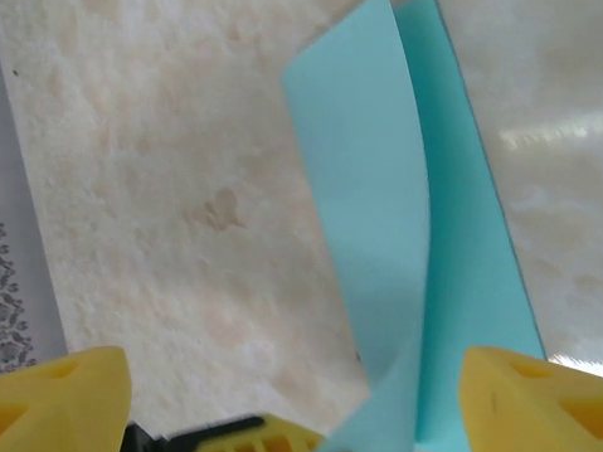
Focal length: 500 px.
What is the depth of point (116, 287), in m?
0.498
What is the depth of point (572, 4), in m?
0.148
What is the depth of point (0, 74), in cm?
73.4
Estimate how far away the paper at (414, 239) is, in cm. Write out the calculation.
True size ≈ 19.3 cm
Edge pixels: (396, 10), (432, 451)
Size in pixels = √((432 - 396)² + (451 - 10)²) = 442 px
Distance from the camera = focal length · true size / size in pixels = 500 · 19.3 / 442 = 21.8 cm
